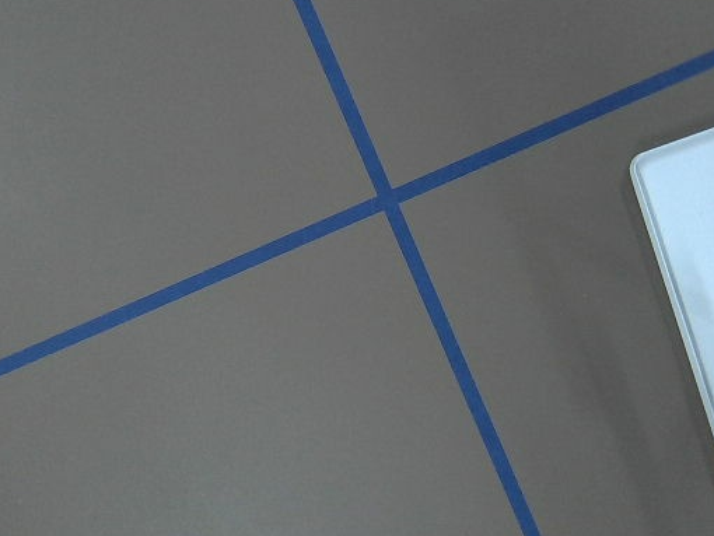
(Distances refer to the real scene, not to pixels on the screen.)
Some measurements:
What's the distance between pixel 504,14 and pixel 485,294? Roughly 17.6 cm in a straight line.
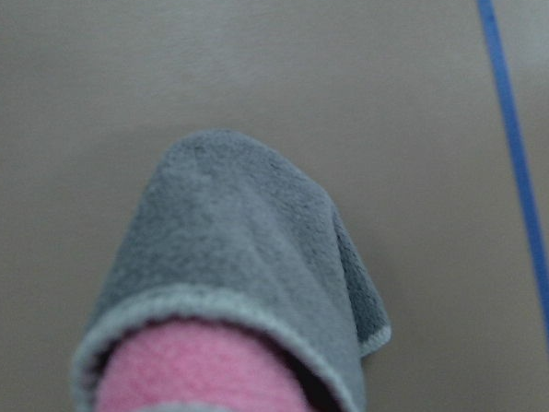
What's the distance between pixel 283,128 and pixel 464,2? Roughly 13.2 cm in a straight line.
